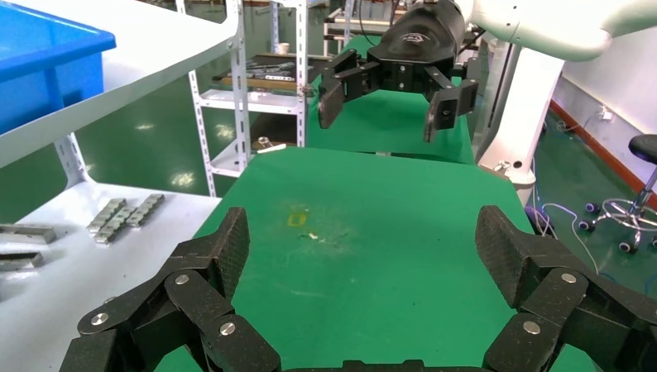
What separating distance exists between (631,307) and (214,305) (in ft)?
0.358

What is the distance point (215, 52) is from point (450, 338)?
555mm

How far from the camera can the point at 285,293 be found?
49.8cm

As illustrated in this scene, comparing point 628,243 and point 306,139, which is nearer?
point 306,139

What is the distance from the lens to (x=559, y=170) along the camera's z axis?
100.28 inches

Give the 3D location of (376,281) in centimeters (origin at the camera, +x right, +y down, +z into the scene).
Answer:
(7.1, 14.0, 52.1)

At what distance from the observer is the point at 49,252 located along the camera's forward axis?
2.231ft

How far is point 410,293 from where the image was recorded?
506 mm

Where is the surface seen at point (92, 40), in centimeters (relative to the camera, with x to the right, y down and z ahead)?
(-23.7, -14.6, 36.6)

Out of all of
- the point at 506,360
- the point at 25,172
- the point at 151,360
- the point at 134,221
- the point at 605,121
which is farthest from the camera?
the point at 605,121

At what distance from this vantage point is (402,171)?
0.780m

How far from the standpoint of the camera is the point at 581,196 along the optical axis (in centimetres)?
227.9

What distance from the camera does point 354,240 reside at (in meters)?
0.594

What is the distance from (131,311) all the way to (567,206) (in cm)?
259.3

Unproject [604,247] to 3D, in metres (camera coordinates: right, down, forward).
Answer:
(1.489, 0.333, 1.886)

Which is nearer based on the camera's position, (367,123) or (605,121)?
(367,123)

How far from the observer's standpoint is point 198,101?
1427 millimetres

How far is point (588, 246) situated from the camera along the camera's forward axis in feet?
6.199

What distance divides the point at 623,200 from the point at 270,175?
236.7 cm

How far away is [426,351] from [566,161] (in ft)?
9.224

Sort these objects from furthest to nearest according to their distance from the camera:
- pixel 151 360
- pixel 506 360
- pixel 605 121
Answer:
pixel 605 121 > pixel 151 360 > pixel 506 360

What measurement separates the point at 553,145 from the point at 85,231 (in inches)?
125.33

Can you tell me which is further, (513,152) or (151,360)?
(513,152)
